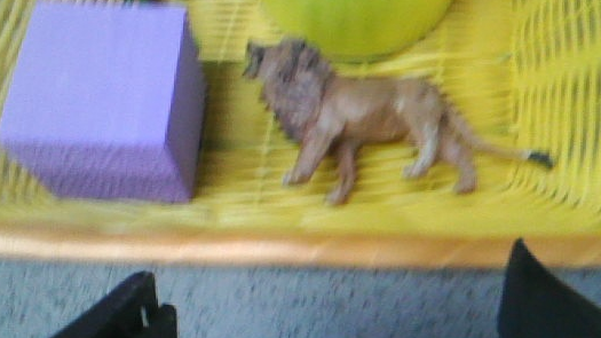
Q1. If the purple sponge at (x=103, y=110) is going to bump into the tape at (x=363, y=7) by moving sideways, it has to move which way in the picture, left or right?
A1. right

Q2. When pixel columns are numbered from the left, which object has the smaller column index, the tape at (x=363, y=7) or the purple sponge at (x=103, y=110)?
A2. the purple sponge

